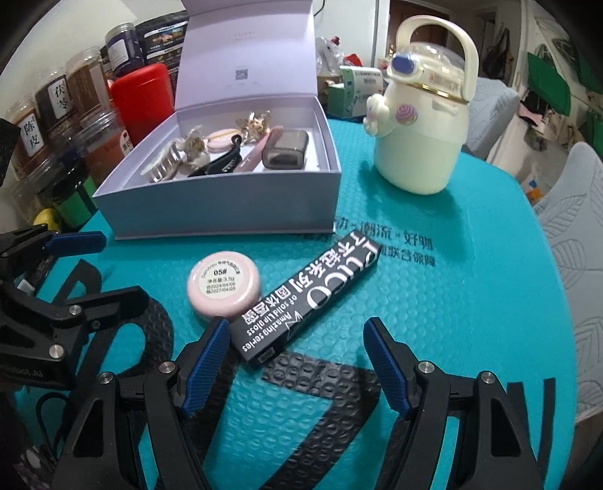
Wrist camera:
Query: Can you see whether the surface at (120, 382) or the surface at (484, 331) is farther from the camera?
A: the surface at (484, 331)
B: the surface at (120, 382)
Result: A
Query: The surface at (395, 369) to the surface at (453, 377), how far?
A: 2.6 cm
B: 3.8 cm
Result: A
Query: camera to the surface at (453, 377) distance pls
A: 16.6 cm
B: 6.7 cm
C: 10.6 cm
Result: B
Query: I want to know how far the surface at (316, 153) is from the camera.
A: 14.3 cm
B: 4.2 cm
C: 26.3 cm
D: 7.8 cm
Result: C
